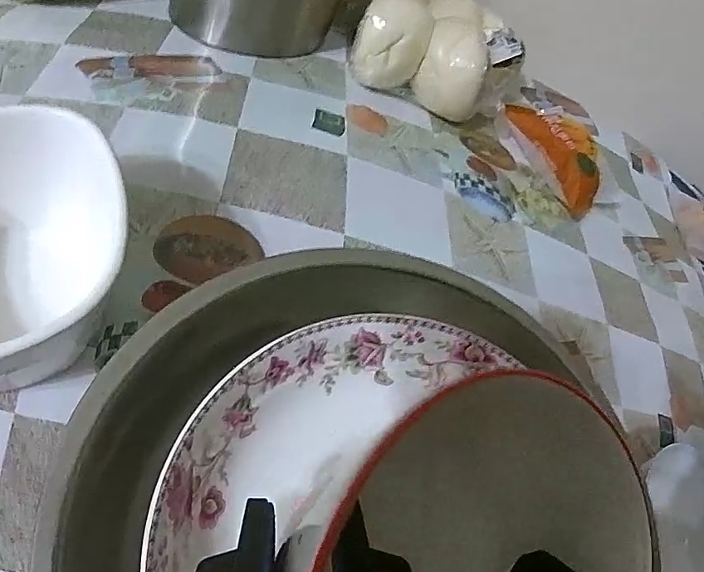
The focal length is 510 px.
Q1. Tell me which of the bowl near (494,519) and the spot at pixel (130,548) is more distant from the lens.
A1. The bowl near (494,519).

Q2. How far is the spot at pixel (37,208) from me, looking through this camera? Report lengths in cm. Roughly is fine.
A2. 19 cm.

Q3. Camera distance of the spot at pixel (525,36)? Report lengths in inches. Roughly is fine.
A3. 18 in.

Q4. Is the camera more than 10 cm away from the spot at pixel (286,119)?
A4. Yep.

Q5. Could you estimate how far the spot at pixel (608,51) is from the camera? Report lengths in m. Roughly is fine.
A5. 0.46 m.

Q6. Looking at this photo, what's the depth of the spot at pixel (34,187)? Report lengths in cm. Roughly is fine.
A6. 18 cm.

